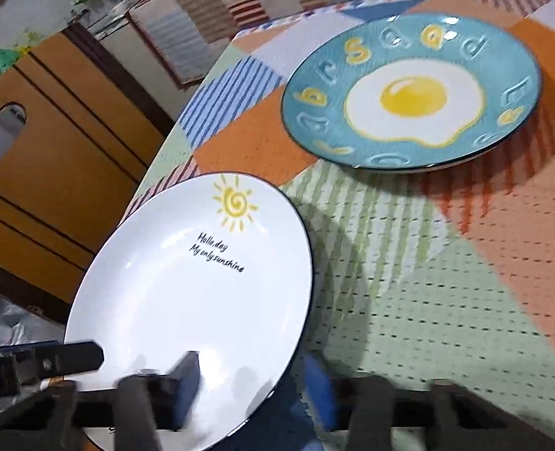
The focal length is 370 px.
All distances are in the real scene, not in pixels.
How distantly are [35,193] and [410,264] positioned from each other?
488mm

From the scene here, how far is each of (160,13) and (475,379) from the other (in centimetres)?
154.3

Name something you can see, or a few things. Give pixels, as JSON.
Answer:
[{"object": "cut-out handle", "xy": [2, 132]}]

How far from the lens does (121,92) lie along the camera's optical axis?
53.1 centimetres

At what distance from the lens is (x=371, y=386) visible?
0.09 meters

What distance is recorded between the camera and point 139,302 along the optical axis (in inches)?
9.81

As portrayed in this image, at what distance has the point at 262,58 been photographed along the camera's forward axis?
0.41 metres

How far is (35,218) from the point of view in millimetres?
450

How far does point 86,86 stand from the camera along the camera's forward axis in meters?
0.49

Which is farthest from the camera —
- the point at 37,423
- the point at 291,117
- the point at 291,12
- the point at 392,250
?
the point at 291,12

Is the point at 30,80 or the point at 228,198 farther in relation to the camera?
the point at 30,80

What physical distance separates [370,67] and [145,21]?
54.50 inches

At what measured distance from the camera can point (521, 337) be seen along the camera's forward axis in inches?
5.64

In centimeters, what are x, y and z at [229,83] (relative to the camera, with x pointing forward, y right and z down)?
(41.1, -5.2, -16.4)

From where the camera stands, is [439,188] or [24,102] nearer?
[439,188]

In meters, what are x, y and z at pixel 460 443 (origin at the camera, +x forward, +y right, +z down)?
(0.056, 0.036, 0.039)

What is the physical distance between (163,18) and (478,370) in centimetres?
154.6

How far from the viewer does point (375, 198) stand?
0.23m
